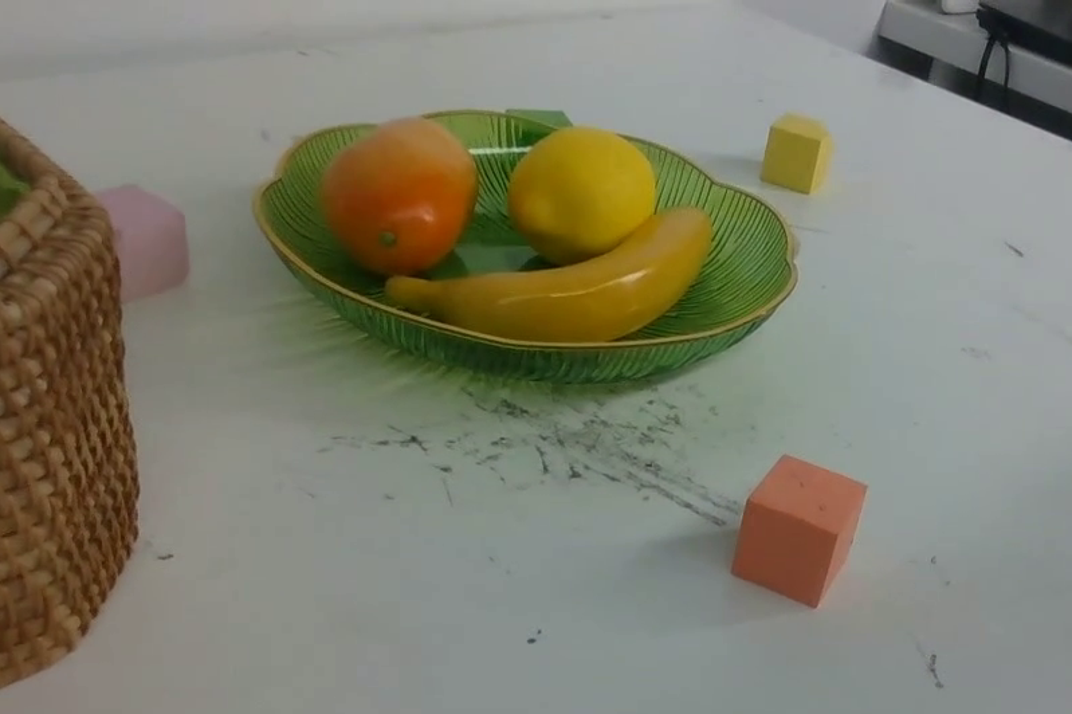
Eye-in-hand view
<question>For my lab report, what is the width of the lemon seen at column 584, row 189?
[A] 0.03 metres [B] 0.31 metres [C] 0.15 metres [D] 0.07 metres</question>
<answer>[D]</answer>
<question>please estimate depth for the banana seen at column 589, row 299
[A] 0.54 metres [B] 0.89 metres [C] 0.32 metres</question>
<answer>[A]</answer>
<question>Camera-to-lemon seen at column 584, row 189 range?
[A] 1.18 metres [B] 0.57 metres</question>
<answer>[B]</answer>
